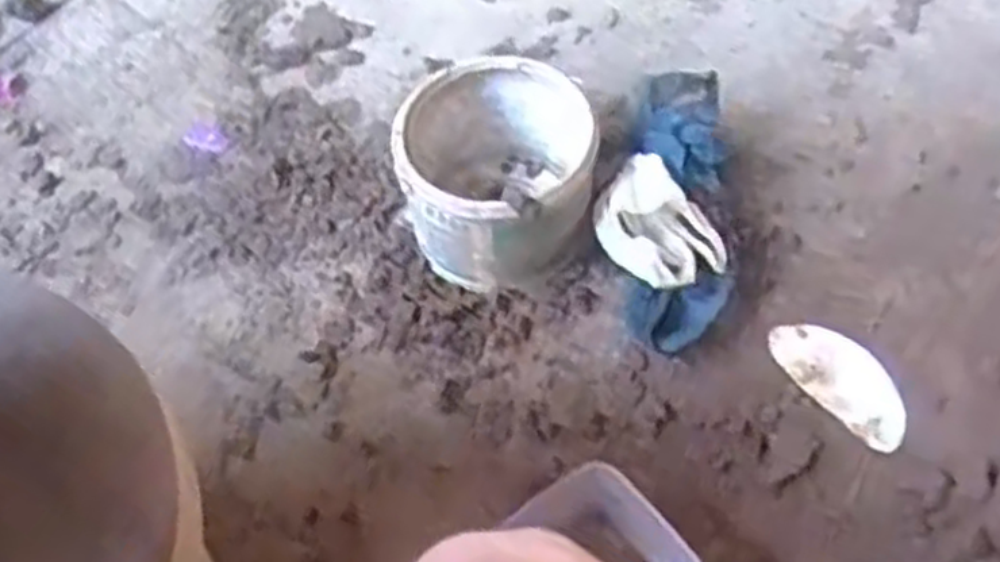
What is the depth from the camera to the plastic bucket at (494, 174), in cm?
93.5
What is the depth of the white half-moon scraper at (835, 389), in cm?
87.0
